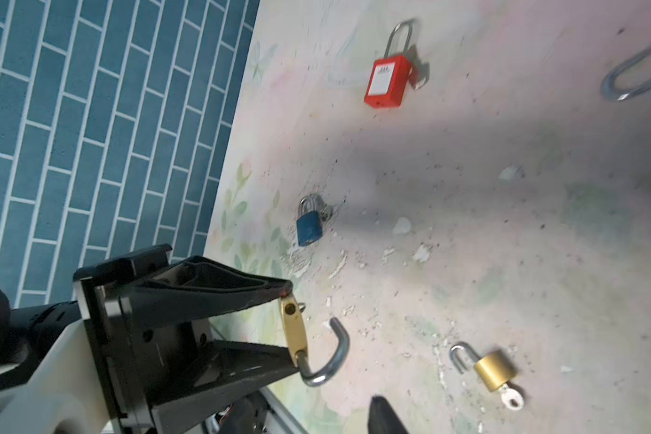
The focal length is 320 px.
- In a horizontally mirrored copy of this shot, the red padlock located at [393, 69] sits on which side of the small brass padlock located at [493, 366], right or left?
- right
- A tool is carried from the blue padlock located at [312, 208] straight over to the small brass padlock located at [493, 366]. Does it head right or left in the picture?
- right
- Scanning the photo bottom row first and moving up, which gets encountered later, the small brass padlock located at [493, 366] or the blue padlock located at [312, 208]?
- the blue padlock
